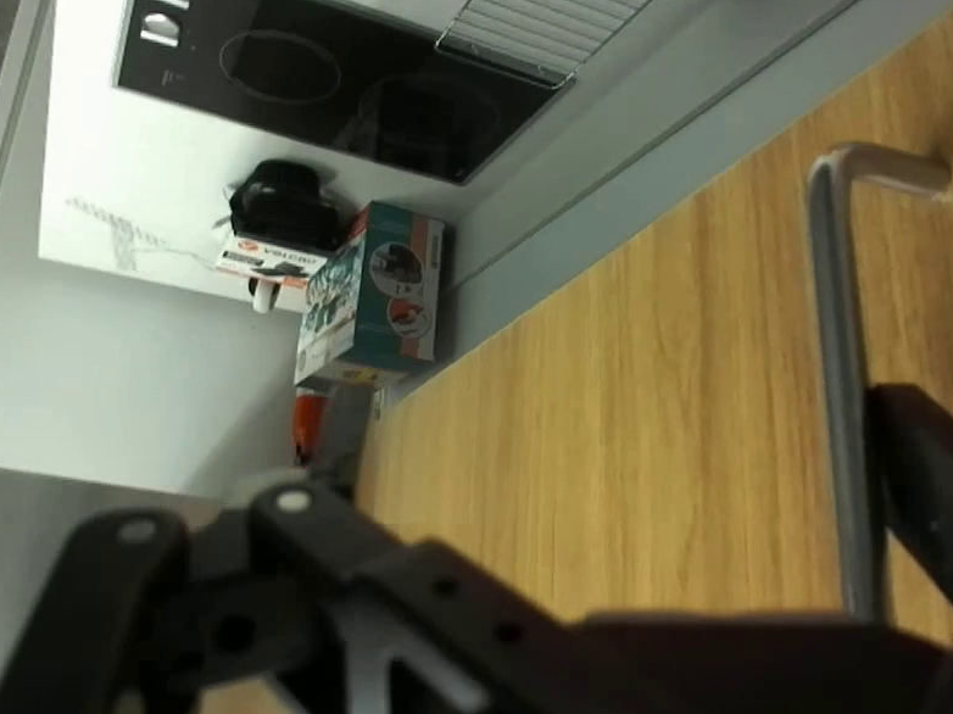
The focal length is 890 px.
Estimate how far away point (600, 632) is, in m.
0.095
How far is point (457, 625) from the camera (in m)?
0.086
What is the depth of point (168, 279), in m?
1.822
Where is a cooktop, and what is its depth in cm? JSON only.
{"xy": [267, 54], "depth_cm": 107.3}
